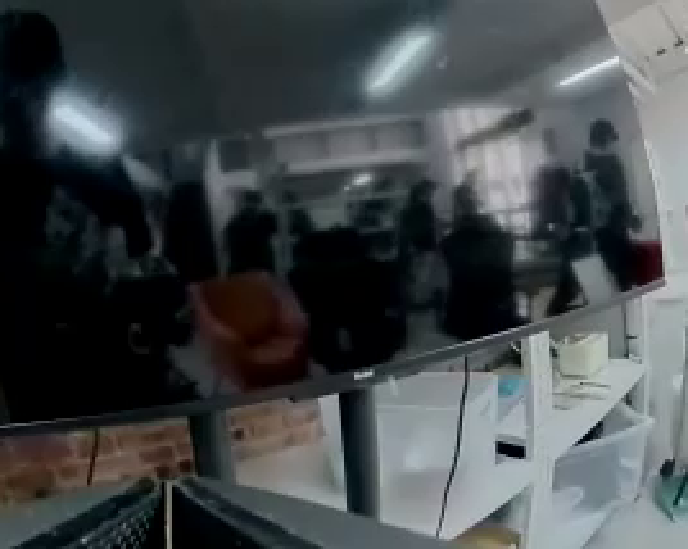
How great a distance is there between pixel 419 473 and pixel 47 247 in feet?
2.856

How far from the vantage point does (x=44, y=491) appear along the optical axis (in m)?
0.837

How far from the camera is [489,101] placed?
0.505 m

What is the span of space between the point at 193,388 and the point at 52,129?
0.291 m

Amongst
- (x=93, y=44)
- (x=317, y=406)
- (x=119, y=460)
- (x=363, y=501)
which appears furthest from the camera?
(x=317, y=406)

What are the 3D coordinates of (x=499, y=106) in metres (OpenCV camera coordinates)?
(0.210, -0.210, 0.513)

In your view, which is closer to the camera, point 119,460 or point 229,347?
point 229,347

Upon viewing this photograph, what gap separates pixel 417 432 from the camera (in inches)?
33.07

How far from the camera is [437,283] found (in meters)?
0.459

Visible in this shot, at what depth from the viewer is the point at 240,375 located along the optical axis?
0.359 metres

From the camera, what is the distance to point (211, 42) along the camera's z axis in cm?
35.1

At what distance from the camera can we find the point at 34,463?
839 millimetres

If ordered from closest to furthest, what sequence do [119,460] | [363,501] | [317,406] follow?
[363,501] < [119,460] < [317,406]

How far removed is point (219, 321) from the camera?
0.350 m

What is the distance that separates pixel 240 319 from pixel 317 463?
0.964 metres

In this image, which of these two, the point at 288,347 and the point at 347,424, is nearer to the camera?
the point at 288,347

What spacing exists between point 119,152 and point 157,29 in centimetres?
14.2

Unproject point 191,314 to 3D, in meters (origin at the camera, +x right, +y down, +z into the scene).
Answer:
(-0.138, 0.038, 0.338)

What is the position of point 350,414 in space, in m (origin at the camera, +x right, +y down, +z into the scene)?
(0.017, 0.197, 0.558)

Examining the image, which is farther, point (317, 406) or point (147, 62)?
point (317, 406)

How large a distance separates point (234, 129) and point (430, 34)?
0.948 feet

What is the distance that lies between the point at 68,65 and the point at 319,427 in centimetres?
139.6

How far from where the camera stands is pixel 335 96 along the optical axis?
40.9cm
